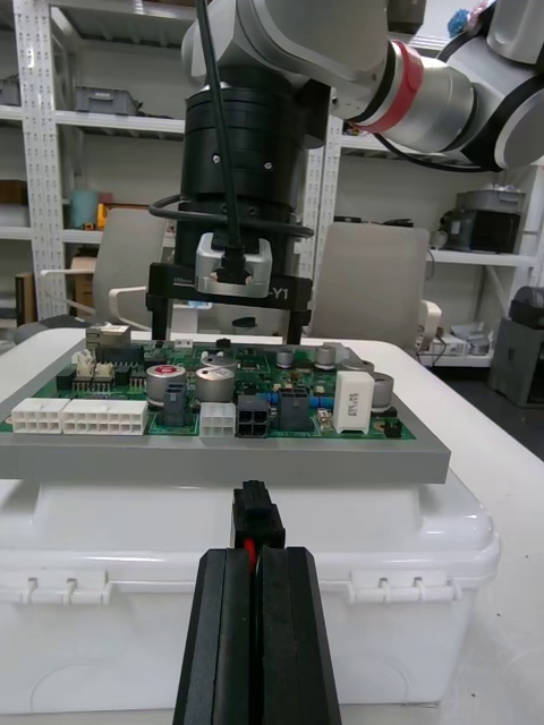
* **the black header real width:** 0.014 metres.
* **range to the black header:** 0.181 metres.
